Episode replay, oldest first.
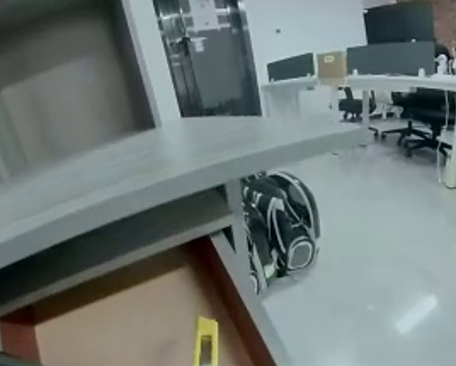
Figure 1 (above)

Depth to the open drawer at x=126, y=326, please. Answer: 18.2 cm.
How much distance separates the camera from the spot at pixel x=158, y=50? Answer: 51.1 cm or so.
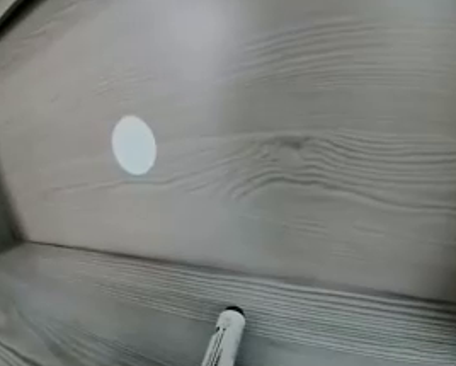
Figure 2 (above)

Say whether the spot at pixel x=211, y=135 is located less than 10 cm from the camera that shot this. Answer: no
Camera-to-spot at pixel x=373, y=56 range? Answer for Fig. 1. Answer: I'd estimate 197.9 cm.
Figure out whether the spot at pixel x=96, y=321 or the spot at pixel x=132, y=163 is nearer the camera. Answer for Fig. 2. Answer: The spot at pixel x=96, y=321 sits closer.
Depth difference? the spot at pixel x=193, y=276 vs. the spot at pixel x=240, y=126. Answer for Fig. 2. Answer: Estimated 2.9 cm.
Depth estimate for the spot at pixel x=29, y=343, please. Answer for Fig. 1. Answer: It's 14.6 cm away.
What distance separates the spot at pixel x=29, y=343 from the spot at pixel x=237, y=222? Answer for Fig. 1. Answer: Just about 19.9 cm.
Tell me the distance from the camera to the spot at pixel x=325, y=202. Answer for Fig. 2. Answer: Looks like 16.2 cm.
